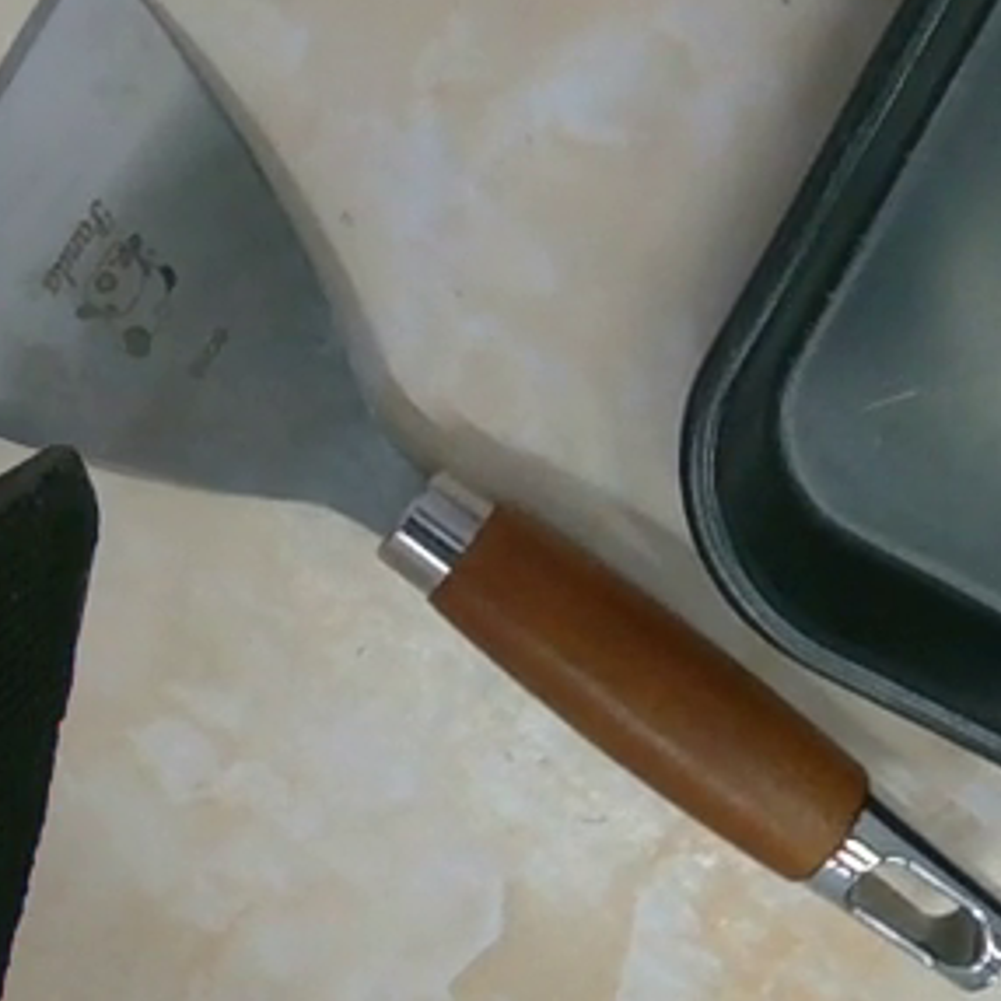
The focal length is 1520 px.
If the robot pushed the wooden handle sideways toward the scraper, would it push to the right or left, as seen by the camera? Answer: left
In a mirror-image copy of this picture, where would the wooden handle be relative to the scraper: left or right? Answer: left
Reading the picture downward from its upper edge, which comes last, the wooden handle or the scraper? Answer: the wooden handle
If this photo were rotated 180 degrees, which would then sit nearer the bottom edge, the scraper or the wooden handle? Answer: the scraper
